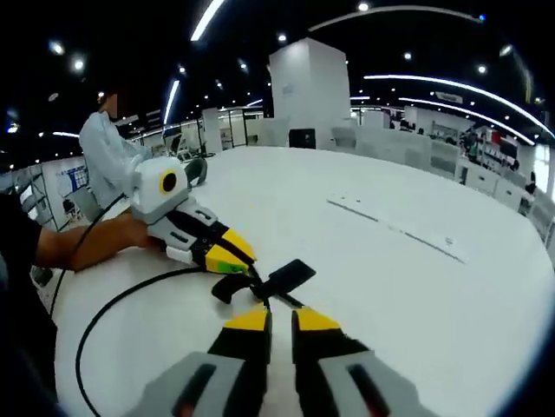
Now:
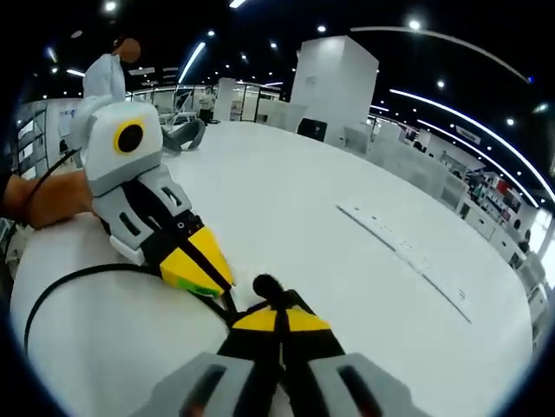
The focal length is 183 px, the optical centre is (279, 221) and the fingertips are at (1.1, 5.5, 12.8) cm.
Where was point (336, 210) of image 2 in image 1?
[328, 203]
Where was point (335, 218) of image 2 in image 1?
[326, 208]
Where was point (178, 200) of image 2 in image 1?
[208, 216]
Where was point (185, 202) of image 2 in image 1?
[213, 217]
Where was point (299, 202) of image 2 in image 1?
[296, 203]
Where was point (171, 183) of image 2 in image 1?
[200, 207]
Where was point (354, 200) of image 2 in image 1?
[342, 191]
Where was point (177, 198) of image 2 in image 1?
[207, 215]
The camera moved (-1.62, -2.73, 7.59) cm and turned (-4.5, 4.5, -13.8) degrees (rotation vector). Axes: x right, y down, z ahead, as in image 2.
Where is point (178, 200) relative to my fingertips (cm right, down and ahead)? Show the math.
Match in image 1: (208, 216)
Lens distortion: too large to triangulate
Depth ≈ 13.6 cm
Right of the camera ≈ -8.4 cm
Down from the camera ≈ -1.8 cm
From the fingertips = (right, down, depth) − fingertips = (-8.4, -1.8, 13.6) − (1.1, 5.5, 12.8) = (-9.5, -7.3, 0.8) cm
Would closing now pinch that exact spot? no
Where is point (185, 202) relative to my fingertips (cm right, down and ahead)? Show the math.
Match in image 1: (213, 217)
Lens distortion: too large to triangulate
Depth ≈ 13.7 cm
Right of the camera ≈ -7.8 cm
Down from the camera ≈ -1.5 cm
From the fingertips = (right, down, depth) − fingertips = (-7.8, -1.5, 13.7) − (1.1, 5.5, 12.8) = (-8.9, -7.0, 0.9) cm
Would closing now pinch that exact spot? no
